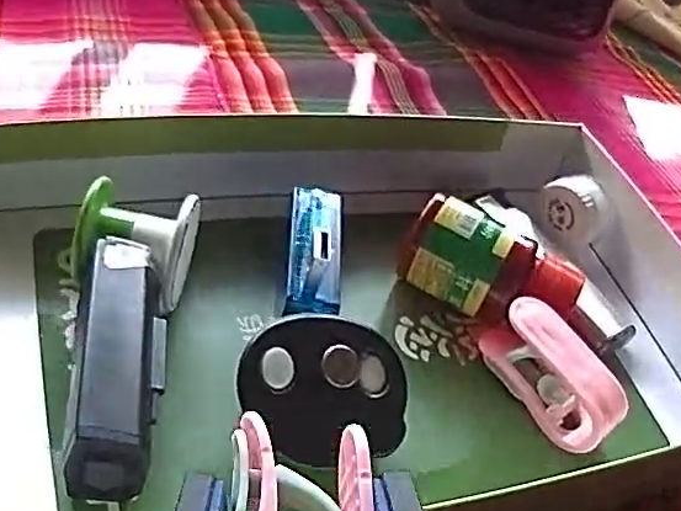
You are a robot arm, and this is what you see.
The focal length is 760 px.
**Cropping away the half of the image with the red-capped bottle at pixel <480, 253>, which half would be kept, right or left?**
left

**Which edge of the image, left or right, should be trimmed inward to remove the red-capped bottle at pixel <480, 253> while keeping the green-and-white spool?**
right

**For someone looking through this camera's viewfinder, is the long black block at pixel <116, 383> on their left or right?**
left

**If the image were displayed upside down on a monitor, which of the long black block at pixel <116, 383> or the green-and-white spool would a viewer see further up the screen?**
the long black block

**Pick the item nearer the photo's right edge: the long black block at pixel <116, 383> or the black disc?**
the black disc

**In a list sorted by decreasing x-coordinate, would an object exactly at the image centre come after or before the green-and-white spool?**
before

